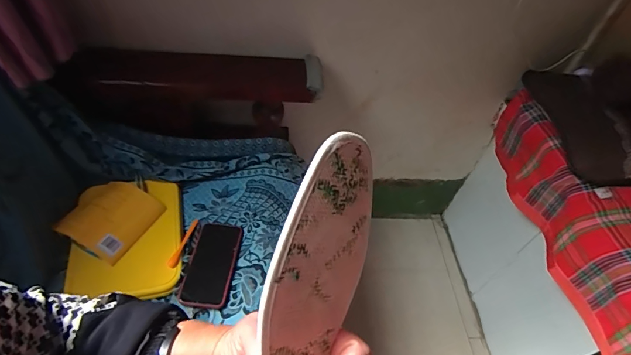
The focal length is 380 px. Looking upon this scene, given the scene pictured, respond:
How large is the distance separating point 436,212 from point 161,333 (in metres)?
1.21

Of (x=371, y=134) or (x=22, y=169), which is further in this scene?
(x=371, y=134)

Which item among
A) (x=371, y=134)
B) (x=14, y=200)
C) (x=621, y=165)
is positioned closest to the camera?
(x=14, y=200)

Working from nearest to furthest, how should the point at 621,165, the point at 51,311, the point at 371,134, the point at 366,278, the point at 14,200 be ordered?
the point at 51,311, the point at 14,200, the point at 621,165, the point at 371,134, the point at 366,278

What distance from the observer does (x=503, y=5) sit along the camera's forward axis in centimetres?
80.0

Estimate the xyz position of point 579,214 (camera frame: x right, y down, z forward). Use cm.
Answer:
(50.7, 7.0, 73.1)

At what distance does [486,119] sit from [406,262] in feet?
1.66

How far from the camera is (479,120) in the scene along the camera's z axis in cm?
101.2

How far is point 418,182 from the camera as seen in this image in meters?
1.22

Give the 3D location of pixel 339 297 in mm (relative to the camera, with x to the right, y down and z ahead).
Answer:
(15, 75, 236)

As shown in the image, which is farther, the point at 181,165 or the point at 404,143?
the point at 404,143

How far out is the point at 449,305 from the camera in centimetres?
114.8

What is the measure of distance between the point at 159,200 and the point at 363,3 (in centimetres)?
58.7

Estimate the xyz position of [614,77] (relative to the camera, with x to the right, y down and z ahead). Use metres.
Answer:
(0.658, -0.221, 0.838)

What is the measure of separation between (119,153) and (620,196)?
990mm

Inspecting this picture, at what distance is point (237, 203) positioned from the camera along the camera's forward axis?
777 mm

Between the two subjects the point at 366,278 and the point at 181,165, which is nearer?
the point at 181,165

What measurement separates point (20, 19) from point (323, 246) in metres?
0.66

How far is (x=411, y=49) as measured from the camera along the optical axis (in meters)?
0.88

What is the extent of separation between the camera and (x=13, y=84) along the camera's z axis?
607mm

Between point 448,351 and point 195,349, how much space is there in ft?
3.21

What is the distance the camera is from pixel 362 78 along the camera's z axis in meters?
0.93

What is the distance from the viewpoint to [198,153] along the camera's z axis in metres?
0.83
